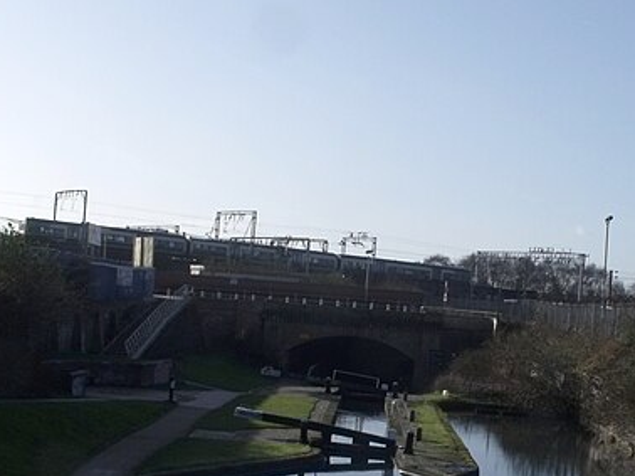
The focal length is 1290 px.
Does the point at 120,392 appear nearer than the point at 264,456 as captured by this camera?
No

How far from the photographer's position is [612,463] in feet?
124

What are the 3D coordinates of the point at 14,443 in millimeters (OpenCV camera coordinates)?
(-5892, 3993, 25283)

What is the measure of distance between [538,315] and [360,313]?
977 centimetres

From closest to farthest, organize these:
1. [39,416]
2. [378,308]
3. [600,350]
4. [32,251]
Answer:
[39,416], [32,251], [600,350], [378,308]

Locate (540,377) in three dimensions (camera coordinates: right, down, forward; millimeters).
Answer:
(9004, 5633, 51780)

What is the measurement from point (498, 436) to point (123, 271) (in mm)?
17614

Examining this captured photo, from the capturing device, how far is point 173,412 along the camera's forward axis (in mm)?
37025

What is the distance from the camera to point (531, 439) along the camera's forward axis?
1740 inches

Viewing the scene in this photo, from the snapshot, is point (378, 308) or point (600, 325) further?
point (378, 308)

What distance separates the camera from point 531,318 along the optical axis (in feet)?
218

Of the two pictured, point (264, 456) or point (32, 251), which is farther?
point (32, 251)

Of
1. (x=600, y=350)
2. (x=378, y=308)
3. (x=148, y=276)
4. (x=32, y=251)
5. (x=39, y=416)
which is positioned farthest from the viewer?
(x=378, y=308)

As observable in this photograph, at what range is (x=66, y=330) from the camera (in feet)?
147

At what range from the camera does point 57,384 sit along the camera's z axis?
35365 millimetres

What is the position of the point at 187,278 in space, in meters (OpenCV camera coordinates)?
(-7.88, 2.48, 79.02)

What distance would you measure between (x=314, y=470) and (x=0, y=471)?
12.3 metres

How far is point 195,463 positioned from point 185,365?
27571 millimetres

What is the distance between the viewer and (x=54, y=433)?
27954 mm

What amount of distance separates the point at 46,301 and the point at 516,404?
23.6 m

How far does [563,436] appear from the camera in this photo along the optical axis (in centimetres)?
4588

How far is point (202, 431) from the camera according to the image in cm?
3427

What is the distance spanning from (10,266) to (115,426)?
596cm
